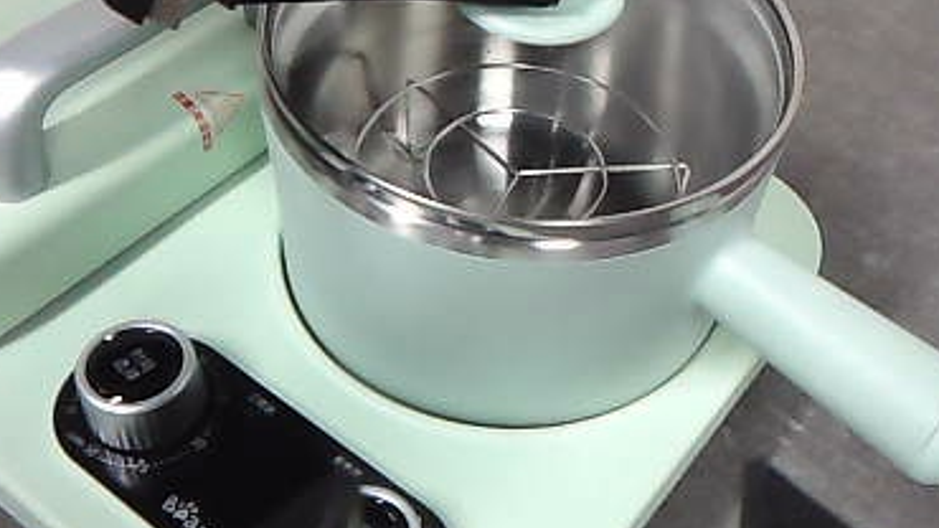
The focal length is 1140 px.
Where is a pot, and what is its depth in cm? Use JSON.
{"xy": [518, 239], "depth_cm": 28.4}
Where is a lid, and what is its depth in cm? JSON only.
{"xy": [473, 138], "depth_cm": 37.3}
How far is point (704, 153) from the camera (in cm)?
35.4
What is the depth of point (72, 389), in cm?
33.2
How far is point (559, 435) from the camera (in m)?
0.344
